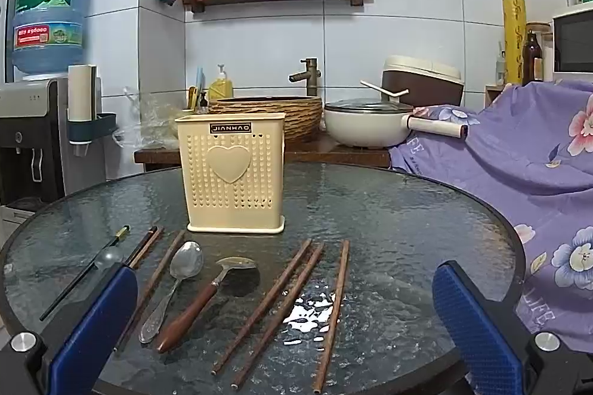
Not the length, the width: how wide is the cream perforated plastic utensil holder at (231, 155)?
Answer: 13.4 cm
Judging from the image, how far is the cream perforated plastic utensil holder at (231, 155) from the metal spoon at (188, 260)?
Answer: 15.0 cm
What is the distance between the camera and the cream perforated plastic utensil holder at (231, 155)?
Answer: 46.9 cm
